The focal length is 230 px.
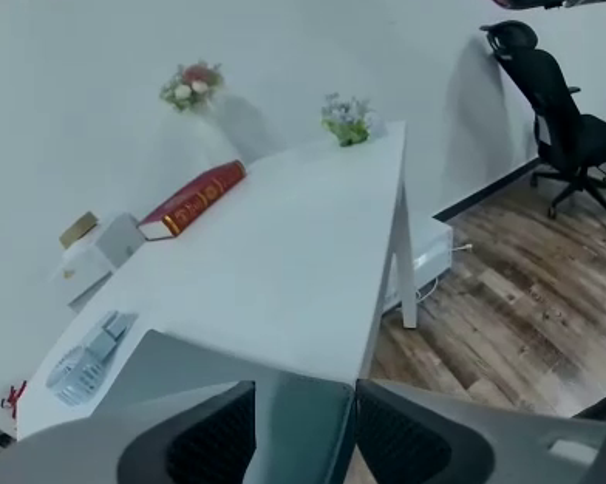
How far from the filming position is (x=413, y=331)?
85.8cm

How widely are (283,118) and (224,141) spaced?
299 mm

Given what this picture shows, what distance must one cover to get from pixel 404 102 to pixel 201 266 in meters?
1.074

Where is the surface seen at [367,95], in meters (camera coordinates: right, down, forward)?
(0.258, -0.609, 0.875)

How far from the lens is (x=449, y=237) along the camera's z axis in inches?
35.40

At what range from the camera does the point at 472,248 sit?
3.476 ft

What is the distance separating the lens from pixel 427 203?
1213mm

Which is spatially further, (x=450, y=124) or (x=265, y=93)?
(x=450, y=124)

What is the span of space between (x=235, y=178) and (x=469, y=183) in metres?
1.351

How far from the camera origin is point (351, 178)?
348 mm

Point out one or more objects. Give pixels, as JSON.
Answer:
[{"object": "notebook", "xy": [302, 467]}]

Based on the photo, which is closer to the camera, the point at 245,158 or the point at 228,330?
the point at 228,330

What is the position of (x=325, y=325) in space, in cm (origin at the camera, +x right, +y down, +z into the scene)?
(1.6, 5.9, 15.9)

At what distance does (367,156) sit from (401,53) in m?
0.833

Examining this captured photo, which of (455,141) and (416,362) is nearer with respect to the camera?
(416,362)

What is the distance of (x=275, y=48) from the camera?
0.716 metres

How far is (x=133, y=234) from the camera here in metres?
0.795

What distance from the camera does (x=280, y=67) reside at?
0.750 meters
